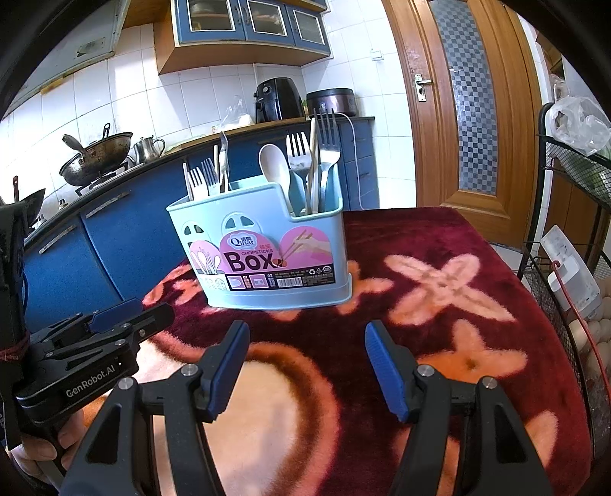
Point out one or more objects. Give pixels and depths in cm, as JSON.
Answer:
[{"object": "pale spoon", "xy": [274, 165], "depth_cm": 23.5}, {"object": "light blue utensil box", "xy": [264, 248], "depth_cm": 22.4}, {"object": "red flowered blanket", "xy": [439, 305], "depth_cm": 21.4}]

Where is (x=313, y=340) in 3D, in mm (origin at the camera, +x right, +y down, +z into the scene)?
(7, 70, 208)

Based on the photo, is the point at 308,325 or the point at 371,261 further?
the point at 371,261

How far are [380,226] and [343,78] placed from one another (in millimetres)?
1504

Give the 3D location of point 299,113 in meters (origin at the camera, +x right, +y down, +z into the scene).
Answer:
(-0.040, -0.827, 1.083)

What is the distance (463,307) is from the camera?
0.201m

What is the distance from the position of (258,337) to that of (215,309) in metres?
0.096

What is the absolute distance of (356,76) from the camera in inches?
46.55

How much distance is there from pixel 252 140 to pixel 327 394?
0.862 m

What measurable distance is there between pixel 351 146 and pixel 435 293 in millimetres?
1236

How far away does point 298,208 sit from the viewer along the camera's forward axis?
10.31 inches

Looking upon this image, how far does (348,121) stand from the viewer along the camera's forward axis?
1.141m

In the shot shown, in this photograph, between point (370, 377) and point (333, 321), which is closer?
point (370, 377)

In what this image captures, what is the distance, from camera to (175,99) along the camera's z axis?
2.816 ft

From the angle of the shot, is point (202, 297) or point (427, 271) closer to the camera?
point (427, 271)

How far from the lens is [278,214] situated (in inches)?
8.16

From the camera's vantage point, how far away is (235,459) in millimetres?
116

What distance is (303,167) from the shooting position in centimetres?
22.9
